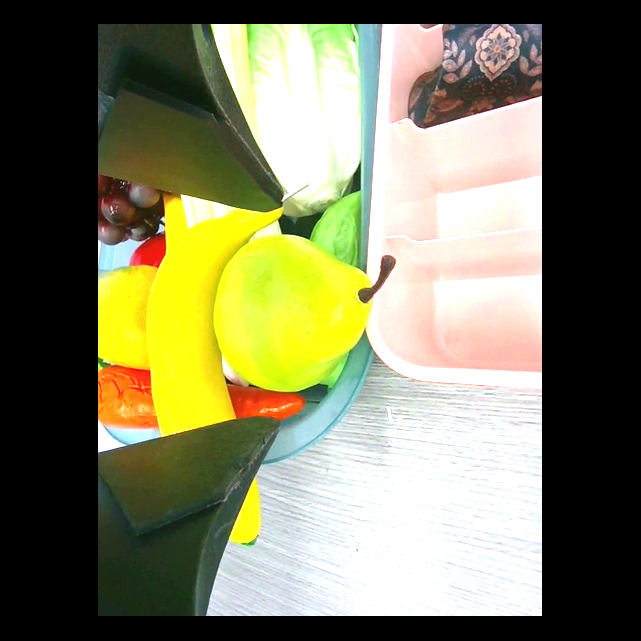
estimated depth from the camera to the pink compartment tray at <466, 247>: 0.169 m.
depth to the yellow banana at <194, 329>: 0.176 m.
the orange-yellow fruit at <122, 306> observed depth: 0.209 m.
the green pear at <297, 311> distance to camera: 0.137 m.
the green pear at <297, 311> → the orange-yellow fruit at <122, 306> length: 0.128 m.
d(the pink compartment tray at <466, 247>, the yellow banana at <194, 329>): 0.135 m.
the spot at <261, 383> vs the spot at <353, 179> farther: The spot at <353, 179>.
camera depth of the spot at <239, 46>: 0.204 m.
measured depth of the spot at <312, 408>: 0.181 m.
